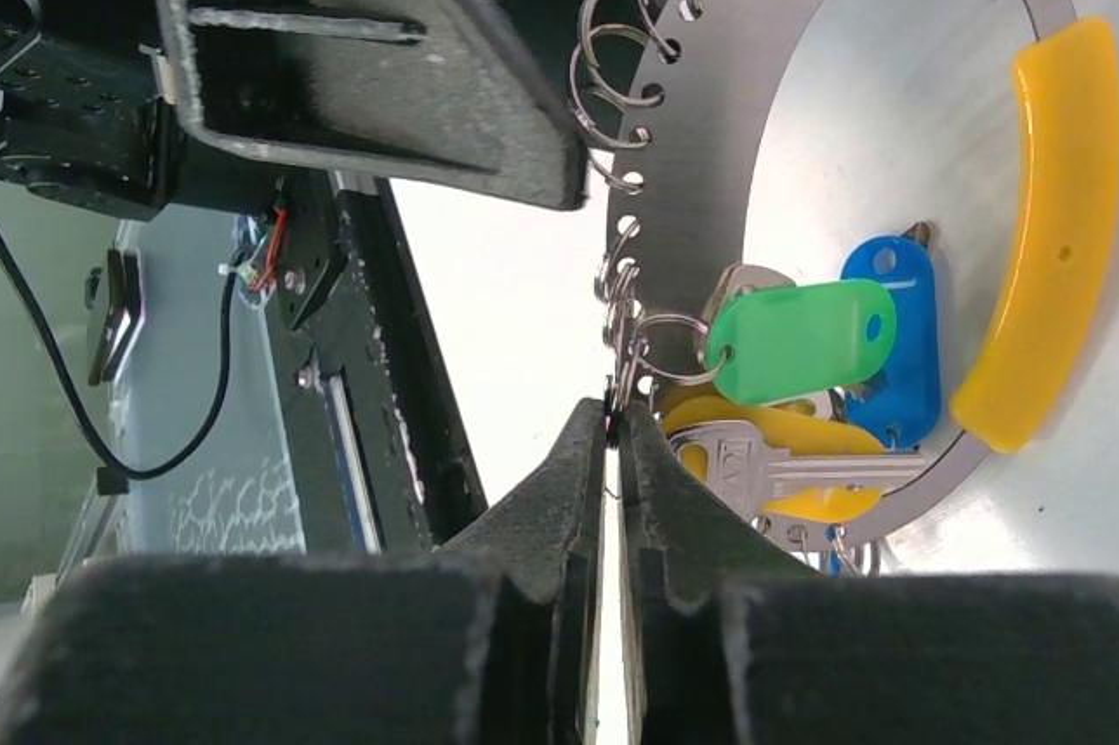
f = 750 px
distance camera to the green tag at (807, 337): 5 inches.
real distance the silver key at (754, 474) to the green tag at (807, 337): 1 inch.
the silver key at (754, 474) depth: 5 inches.
